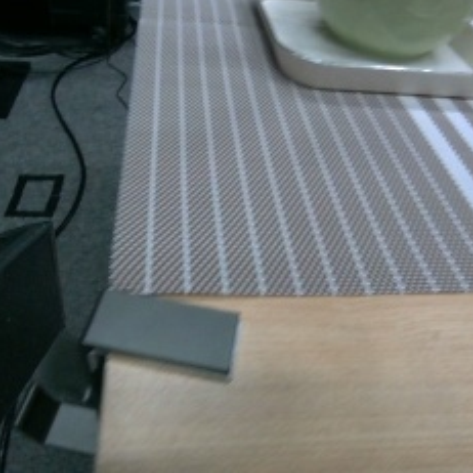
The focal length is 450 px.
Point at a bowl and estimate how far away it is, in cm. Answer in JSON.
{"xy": [402, 13], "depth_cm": 25.2}
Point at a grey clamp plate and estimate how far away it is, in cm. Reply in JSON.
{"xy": [160, 332], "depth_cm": 13.5}
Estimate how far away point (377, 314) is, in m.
0.15
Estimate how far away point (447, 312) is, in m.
0.16
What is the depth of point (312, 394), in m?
0.13
